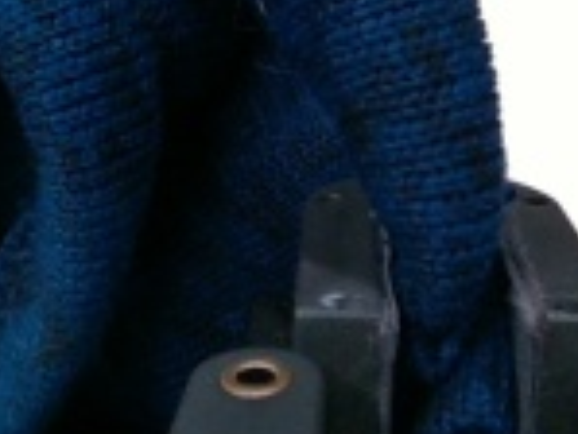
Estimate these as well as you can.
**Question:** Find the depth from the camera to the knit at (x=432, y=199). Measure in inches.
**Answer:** Looks like 3.2 in.

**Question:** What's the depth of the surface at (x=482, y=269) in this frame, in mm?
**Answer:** Approximately 82 mm.

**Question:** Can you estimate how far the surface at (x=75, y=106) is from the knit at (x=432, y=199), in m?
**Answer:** The distance is about 0.038 m.

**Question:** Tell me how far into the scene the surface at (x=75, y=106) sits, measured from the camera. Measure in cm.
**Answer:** 8.9 cm or so.

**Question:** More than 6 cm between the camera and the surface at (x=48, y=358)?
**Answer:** Yes

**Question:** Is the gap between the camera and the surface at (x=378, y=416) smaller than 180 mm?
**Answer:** Yes

